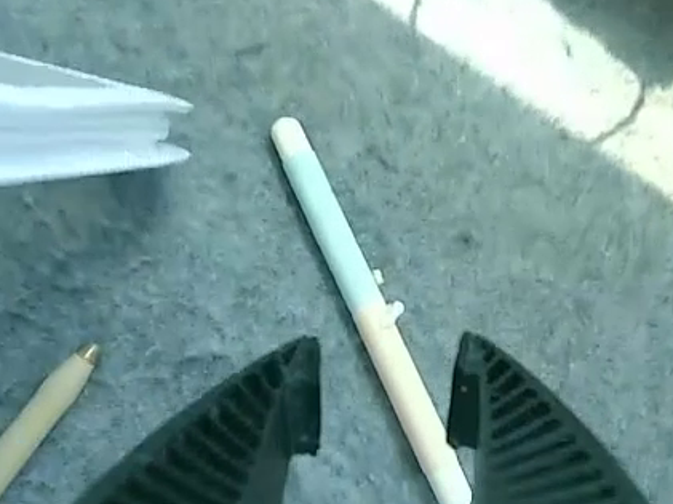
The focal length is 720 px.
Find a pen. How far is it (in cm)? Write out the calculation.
Pixel: (339, 252)
Opposite edges: (354, 322), (401, 301)
Span in the image = √((401 - 354)² + (322 - 301)²) = 51 px
True span ≈ 1.8 cm
Depth = focal length × true span / span in the image = 720 × 1.8 / 51 = 25.4 cm
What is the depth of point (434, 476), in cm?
23.1
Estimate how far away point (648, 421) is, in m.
0.250
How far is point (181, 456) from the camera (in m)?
0.095
